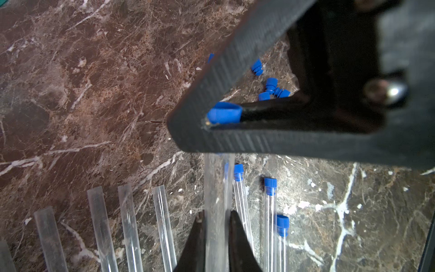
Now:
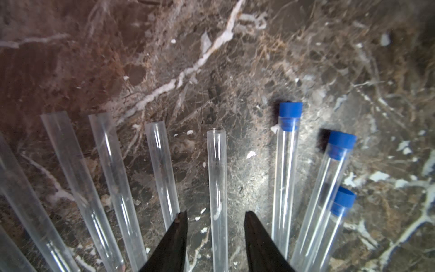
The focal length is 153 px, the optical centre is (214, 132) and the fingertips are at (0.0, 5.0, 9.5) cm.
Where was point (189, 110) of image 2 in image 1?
[179, 175]
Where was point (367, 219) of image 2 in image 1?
[308, 239]
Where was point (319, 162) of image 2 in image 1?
[263, 199]
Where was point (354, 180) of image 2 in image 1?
[289, 209]
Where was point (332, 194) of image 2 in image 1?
[274, 220]
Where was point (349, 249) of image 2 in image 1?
[305, 268]
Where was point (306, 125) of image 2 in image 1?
[250, 176]
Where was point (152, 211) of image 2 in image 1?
[154, 257]
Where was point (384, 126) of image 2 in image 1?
[294, 171]
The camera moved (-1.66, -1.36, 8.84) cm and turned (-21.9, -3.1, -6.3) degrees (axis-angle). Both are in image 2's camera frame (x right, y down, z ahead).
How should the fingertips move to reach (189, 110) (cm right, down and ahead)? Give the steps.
Same point in image 1: (179, 175)
Lens distortion: small
Without the rotation = (179, 175) rotated by (21.9, 3.1, 6.3) degrees = (187, 112)
Parallax in x = 187 - 189 = -2 px, too small to triangulate
Depth by eye ~ 12.5 cm
Right of the camera = (x - centre x) * depth / focal length = (189 - 214) * 12.5 / 153 = -2.0 cm
Down from the camera = (y - centre y) * depth / focal length = (110 - 132) * 12.5 / 153 = -1.8 cm
Offset = (right, down, depth) - fingertips = (-2.0, -1.8, 12.5) - (0.0, 5.0, 9.5) = (-2.0, -6.8, 3.0) cm
Would closing now pinch that exact spot? no
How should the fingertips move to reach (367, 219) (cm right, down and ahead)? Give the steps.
Same point in image 1: (308, 239)
Lens distortion: small
Without the rotation = (308, 239) rotated by (21.9, 3.1, 6.3) degrees = (295, 178)
Parallax in x = 295 - 367 = -72 px
Pixels from centre = 295 - 214 = 81 px
Depth = (focal length * move right - pixels from centre * move ahead) / parallax = (153 * (-1.66) - 81 * 8.84) / (-72) = (-253.98 - 716.04) / (-72) = -970.02 / (-72) = 13.5 cm
Right of the camera ~ 13.6 cm
Down from the camera ~ 7.3 cm
Offset = (right, down, depth) - fingertips = (13.6, 7.3, 13.5) - (0.0, 5.0, 9.5) = (13.6, 2.3, 4.0) cm
Would closing now pinch that exact spot? no
